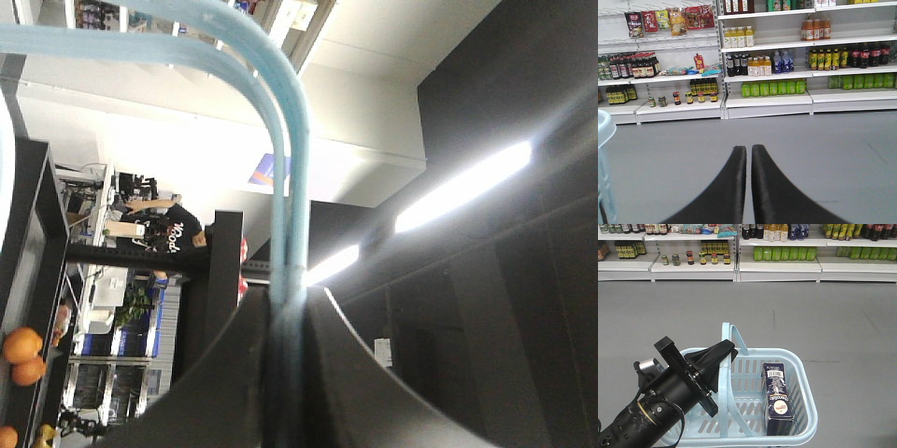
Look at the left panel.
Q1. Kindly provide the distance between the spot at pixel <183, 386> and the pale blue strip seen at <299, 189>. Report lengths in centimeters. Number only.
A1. 4.8

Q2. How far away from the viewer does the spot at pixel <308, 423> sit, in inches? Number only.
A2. 3.8

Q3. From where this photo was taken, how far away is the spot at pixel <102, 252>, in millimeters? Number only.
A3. 1694

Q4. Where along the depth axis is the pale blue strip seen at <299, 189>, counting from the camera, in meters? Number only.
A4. 0.103

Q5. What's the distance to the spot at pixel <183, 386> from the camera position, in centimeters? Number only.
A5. 7.3

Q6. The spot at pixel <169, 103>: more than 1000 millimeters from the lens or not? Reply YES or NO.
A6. YES

